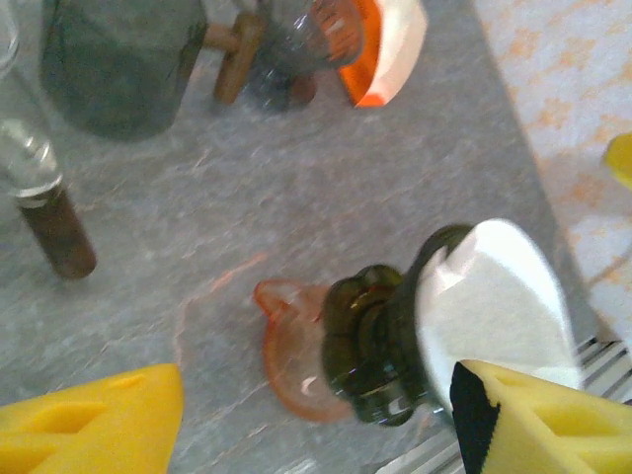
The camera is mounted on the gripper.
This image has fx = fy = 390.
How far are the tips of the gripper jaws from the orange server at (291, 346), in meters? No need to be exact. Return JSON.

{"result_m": 0.22}

